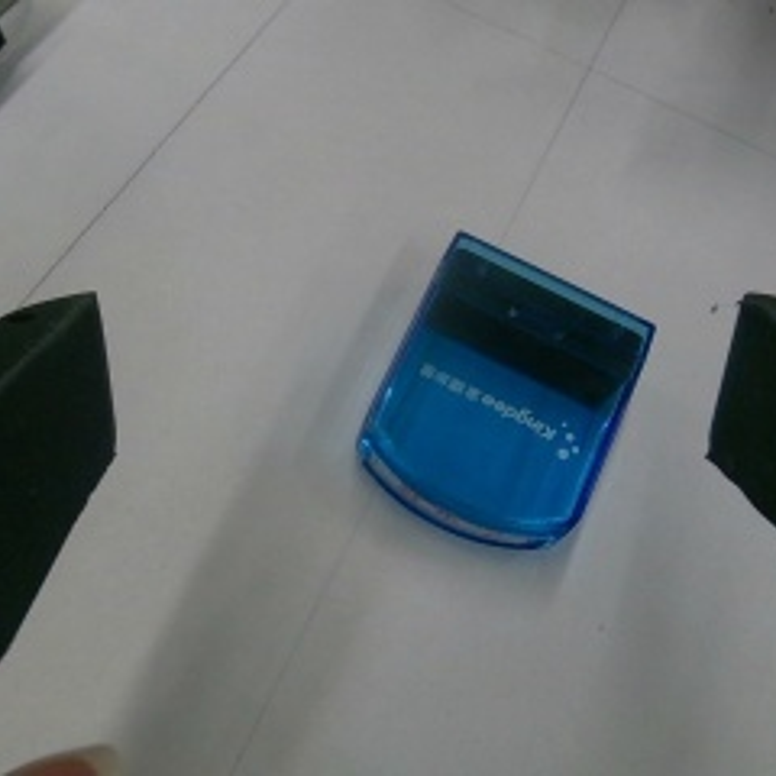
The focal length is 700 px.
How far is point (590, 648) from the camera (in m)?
0.148
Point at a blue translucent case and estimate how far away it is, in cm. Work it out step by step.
Pixel: (509, 383)
Edges: (397, 352), (604, 452)
Apparent size = √((604 − 397)² + (452 − 352)²) = 230 px
Physical size ≈ 4.8 cm
Depth = focal length × physical size / apparent size = 700 × 4.8 / 230 = 14.6 cm
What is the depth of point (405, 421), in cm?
14.2
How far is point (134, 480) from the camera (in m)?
0.149
